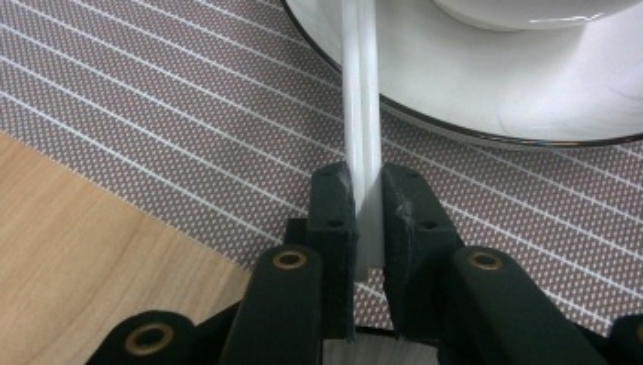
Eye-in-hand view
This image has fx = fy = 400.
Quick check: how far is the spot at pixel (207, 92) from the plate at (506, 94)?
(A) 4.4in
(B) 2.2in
A
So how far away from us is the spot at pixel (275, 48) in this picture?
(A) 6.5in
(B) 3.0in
A
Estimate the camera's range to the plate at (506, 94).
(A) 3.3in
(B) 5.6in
B
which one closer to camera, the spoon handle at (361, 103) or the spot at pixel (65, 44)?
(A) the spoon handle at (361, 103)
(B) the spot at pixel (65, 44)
A
